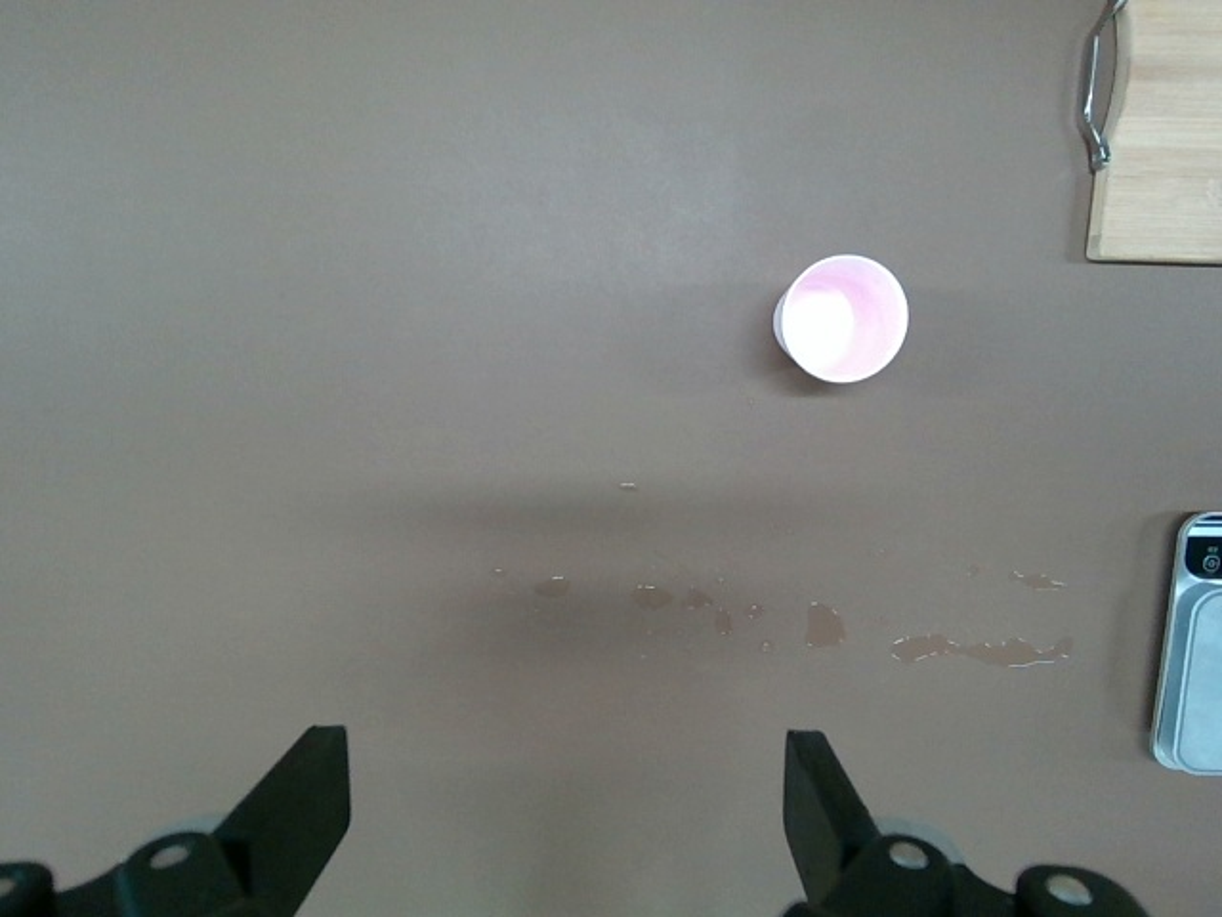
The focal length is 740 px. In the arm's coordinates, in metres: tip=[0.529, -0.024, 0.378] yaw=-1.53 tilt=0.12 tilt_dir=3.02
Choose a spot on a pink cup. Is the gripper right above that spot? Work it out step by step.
Pink cup: pixel (841, 318)
Where the gripper would land: (612, 446)
Error right in the image ≈ 0.160 m
Error up in the image ≈ 0.091 m
Image right, in the arm's axes = (cos(yaw), sin(yaw)) = (cos(-1.53), sin(-1.53)) = (0.041, -0.999)
Image up, in the arm's axes = (-sin(yaw), cos(yaw)) = (0.999, 0.041)
Move = error right × image right + error up × image up = 0.160 × (0.041, -0.999) + 0.091 × (0.999, 0.041) = (0.097, -0.156) m
Goal = tip + move = (0.529, -0.024) + (0.097, -0.156) = (0.626, -0.180) m
Length of the move = √(0.097² + (-0.156)²) = 0.184 m
Lined up (within 0.02 m)? 0.184 ≥ 0.02, so no
